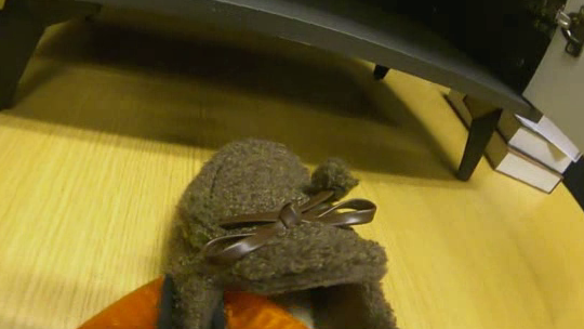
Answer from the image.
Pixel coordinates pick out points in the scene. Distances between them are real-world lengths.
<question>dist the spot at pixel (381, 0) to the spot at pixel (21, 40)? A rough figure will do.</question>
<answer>About 42cm.</answer>
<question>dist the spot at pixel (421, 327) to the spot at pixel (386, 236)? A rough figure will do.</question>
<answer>About 8cm.</answer>
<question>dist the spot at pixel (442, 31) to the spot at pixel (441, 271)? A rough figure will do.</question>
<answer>About 31cm.</answer>
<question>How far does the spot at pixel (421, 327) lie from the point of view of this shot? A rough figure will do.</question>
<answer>About 19cm.</answer>
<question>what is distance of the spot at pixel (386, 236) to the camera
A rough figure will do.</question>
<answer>About 24cm.</answer>
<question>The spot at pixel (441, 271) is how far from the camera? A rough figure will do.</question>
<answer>About 24cm.</answer>
